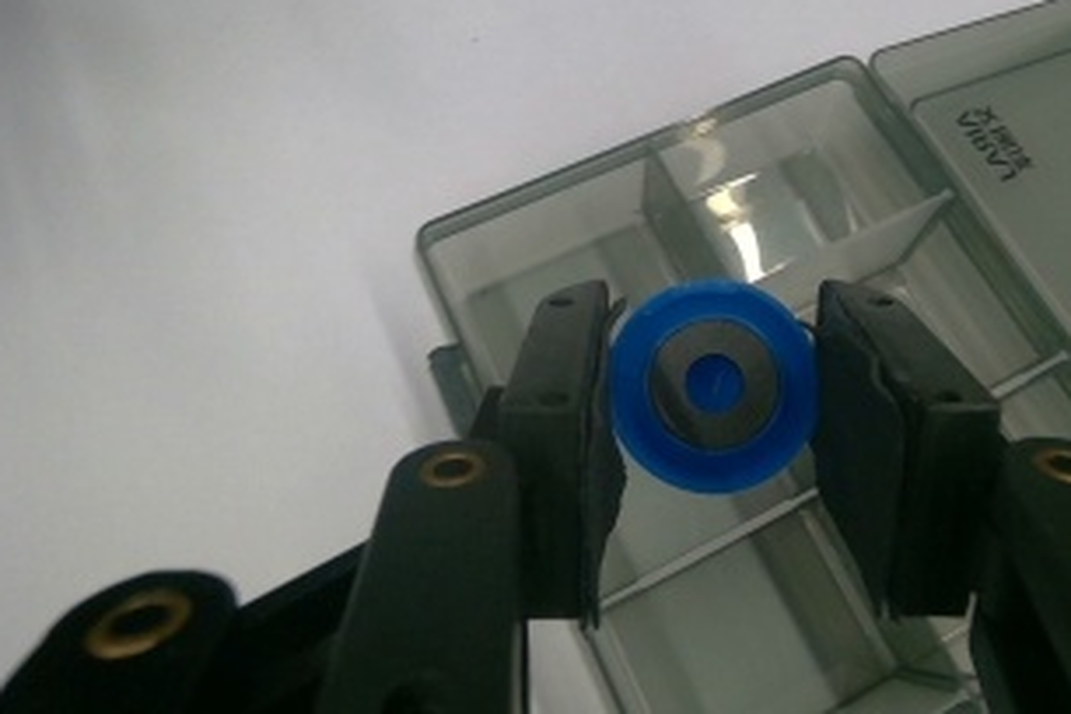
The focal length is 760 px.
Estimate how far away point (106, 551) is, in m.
0.193
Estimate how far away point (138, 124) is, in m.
0.242
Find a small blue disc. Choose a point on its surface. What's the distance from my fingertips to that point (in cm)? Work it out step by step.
Where the fingertips would meet: pixel (706, 338), depth ~ 11.2 cm
Small blue disc: pixel (722, 470), depth ~ 9.1 cm
Forward = object depth - fingertip depth = 9.1 - 11.2 = -2.1 cm
Right of the fingertips ~ 0.0 cm
Down from the fingertips ~ 1.5 cm
Straight-line distance = sqrt(forward**2 + right**2 + down**2) = sqrt((-2.1)**2 + 0.0**2 + 1.5**2) = 2.6 cm
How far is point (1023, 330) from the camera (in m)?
0.189
